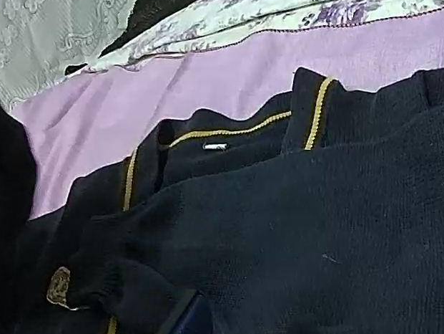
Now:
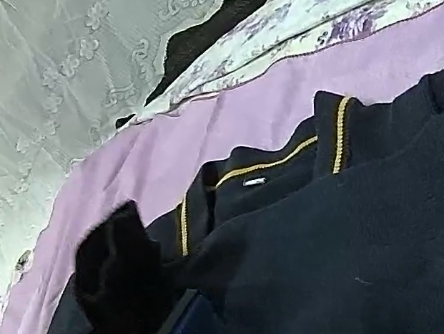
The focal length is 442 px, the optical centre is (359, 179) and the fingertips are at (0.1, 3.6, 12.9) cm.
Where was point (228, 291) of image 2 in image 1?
[176, 253]
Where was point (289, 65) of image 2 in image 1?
[268, 38]
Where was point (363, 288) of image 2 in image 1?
[333, 266]
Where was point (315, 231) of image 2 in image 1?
[283, 203]
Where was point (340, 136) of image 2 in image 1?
[318, 115]
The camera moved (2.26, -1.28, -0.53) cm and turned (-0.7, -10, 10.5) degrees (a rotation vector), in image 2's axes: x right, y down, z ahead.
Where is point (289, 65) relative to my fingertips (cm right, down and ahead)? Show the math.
Same point in image 1: (268, 38)
Lens distortion: too large to triangulate
Estimated depth ≈ 31.7 cm
Right of the camera ≈ -5.2 cm
Down from the camera ≈ -8.4 cm
Offset = (right, down, depth) - fingertips = (-5.2, -8.4, 31.7) - (0.1, 3.6, 12.9) = (-5.3, -12.0, 18.8) cm
Between the fingers? no
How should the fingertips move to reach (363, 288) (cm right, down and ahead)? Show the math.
Same point in image 1: (333, 266)
Lens distortion: small
Without the rotation = (333, 266) rotated by (0.7, 10, -10.5) degrees = (426, 257)
Parallax in x = 426 - 363 = 63 px
Pixels from centre = 426 - 359 = 67 px
Depth = (focal length · move right - pixels from centre · move ahead) / parallax = (442 · 2.26 - 67 · (-0.53)) / 63 = (998.92 - (-35.51)) / 63 = 1034.43 / 63 = 16.4 cm
Right of the camera = (x - centre x) · depth / focal length = (363 - 359) · 16.4 / 442 = 0.1 cm
Down from the camera = (y - centre y) · depth / focal length = (288 - 179) · 16.4 / 442 = 4.0 cm
Offset = (right, down, depth) - fingertips = (0.1, 4.0, 16.4) - (0.1, 3.6, 12.9) = (0.0, 0.4, 3.5) cm
Between the fingers? no
